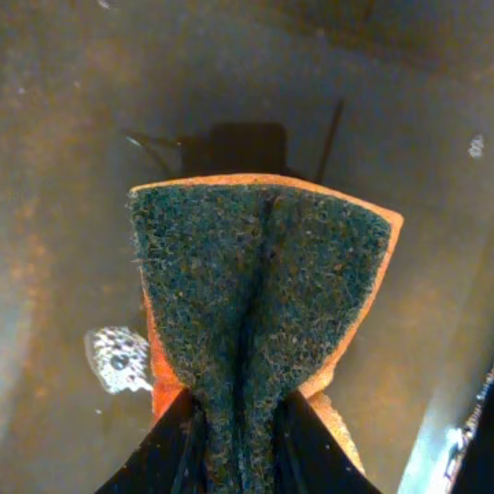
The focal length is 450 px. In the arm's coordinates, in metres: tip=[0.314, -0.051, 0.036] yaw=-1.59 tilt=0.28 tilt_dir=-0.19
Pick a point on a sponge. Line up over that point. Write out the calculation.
Sponge: pixel (265, 247)
Going straight down, the gripper lands at: (230, 334)
Offset right in the picture ≈ 0.006 m
Offset up in the picture ≈ 0.033 m
Picture right, in the arm's axes = (cos(yaw), sin(yaw)) = (cos(-1.59), sin(-1.59)) = (-0.019, -1.000)
Picture up, in the arm's axes = (-sin(yaw), cos(yaw)) = (1.000, -0.019)
Move = offset right · picture right + offset up · picture up = 0.006 · (-0.019, -1.000) + 0.033 · (1.000, -0.019) = (0.033, -0.007) m
Target = tip + move = (0.314, -0.051) + (0.033, -0.007) = (0.347, -0.058) m
Distance to move = √(0.033² + (-0.007)²) = 0.034 m
Lined up already (within 0.02 m)? 0.034 ≥ 0.02, so no
